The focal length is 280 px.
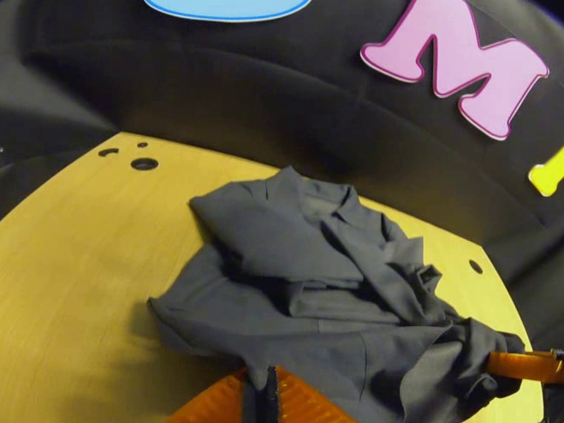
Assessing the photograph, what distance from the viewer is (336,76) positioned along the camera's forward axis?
41.4cm

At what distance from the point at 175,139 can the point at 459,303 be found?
71.2 cm

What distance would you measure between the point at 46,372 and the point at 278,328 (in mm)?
262

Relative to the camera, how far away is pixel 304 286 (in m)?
0.305

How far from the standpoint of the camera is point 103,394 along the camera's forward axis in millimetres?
153

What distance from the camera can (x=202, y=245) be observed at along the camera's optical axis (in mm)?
361

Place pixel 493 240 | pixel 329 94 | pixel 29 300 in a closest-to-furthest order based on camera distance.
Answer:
pixel 29 300, pixel 329 94, pixel 493 240

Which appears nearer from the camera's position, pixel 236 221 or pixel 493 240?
pixel 236 221

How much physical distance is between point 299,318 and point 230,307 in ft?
0.270

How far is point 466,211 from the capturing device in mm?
606

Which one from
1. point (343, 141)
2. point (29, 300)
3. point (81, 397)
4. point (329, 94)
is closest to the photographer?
point (81, 397)

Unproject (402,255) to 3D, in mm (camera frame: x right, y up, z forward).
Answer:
(224, -84, 465)

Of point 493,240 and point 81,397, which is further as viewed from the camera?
point 493,240

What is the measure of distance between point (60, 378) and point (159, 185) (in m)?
0.381

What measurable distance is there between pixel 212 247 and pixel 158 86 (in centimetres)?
37.8

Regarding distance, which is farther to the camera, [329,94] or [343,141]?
[343,141]

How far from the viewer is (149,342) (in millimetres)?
220

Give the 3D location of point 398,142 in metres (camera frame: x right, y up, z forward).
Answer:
(0.231, 0.163, 0.500)

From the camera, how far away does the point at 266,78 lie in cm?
43.1

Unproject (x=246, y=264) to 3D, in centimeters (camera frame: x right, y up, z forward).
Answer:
(-4.0, -6.7, 30.1)

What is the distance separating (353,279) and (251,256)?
0.437ft

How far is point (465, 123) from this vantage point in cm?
42.4

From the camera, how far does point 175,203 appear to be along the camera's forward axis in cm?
42.2
